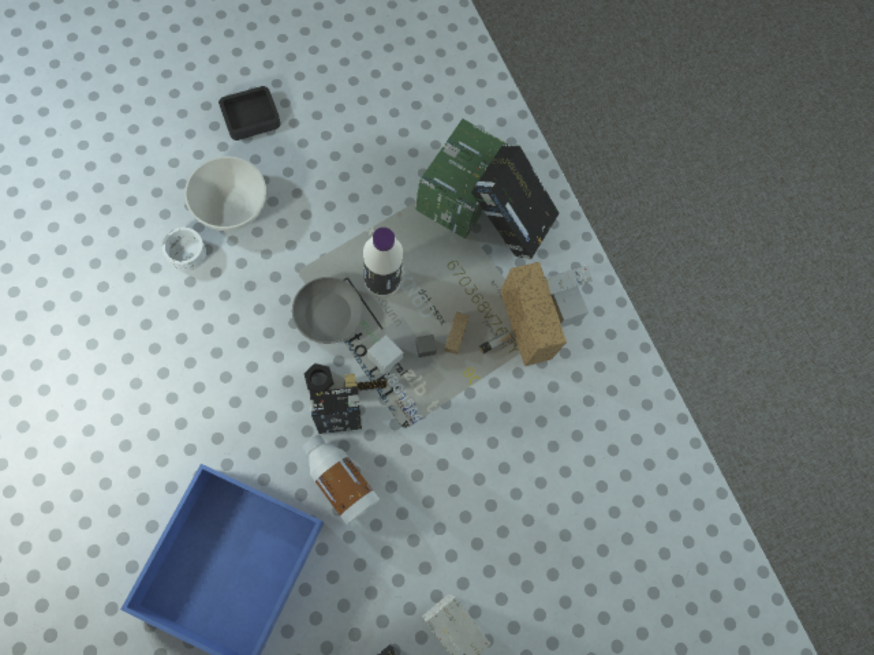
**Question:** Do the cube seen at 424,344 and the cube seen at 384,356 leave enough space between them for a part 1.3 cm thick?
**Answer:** yes

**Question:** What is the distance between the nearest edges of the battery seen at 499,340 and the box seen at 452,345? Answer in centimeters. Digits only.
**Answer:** 2.7

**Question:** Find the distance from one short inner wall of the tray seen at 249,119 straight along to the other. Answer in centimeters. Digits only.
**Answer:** 7.1

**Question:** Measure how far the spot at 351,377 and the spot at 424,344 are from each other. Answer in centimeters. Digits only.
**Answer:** 11.8

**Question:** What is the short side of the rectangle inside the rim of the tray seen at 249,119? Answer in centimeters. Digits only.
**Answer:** 5.7

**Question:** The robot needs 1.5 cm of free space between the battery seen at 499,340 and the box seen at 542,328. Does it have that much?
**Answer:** no

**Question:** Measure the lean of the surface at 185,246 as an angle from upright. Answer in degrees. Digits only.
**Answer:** 89

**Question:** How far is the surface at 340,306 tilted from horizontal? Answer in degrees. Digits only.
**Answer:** 1

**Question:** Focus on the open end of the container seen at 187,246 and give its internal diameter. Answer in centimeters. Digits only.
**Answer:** 5.1

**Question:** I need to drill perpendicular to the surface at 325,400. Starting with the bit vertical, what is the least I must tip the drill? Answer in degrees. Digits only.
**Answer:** 0

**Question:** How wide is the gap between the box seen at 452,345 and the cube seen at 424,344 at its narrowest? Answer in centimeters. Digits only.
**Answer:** 1.4

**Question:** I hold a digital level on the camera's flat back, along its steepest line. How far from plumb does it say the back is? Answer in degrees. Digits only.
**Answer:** 72

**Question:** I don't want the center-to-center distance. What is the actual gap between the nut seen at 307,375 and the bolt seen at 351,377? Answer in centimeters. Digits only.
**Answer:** 1.7

